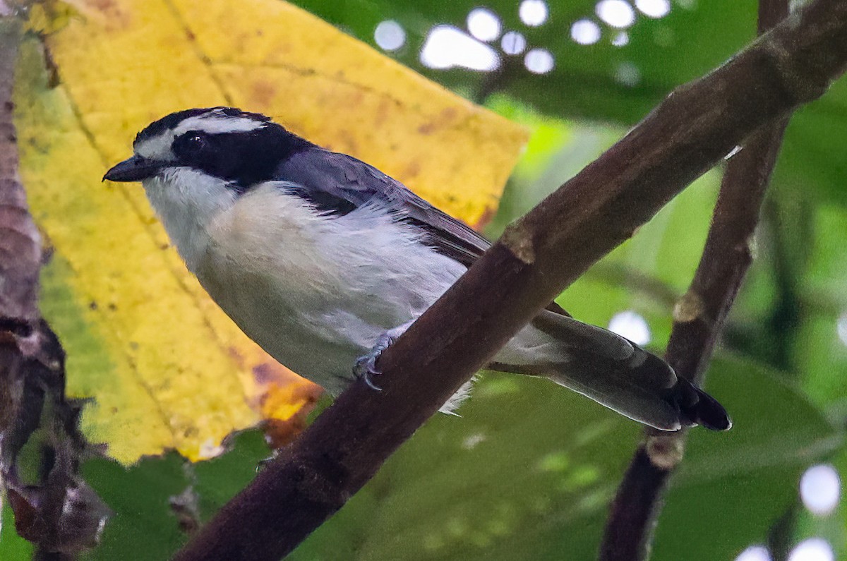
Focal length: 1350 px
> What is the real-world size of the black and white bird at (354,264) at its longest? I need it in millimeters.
Roughly 138 millimeters.
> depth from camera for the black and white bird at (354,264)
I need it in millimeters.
Roughly 280 millimeters.
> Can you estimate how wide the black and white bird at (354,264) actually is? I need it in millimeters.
Roughly 45 millimeters.
